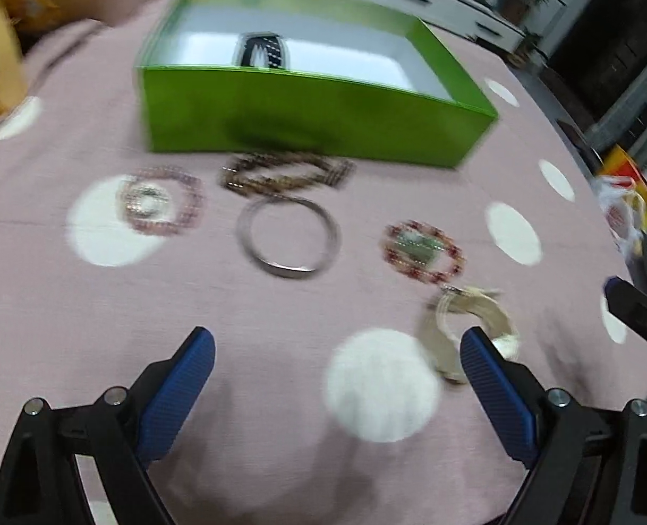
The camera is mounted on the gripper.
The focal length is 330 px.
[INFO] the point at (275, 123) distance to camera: 0.21 m.
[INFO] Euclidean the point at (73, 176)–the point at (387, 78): 0.34 m.
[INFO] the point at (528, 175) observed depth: 0.34 m.
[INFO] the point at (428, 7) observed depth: 1.45 m.
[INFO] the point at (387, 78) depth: 0.34 m.
